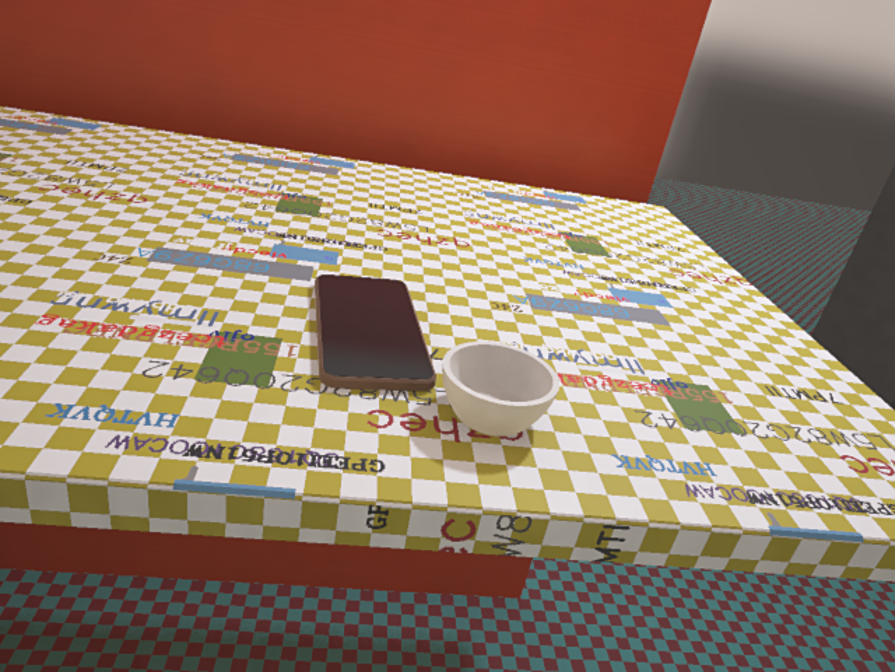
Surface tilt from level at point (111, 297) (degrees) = 0 degrees
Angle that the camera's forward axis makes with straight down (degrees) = 62 degrees
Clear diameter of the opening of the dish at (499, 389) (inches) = 2.3 inches
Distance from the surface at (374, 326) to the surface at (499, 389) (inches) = 3.7 inches
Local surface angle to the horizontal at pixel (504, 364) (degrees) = 72 degrees
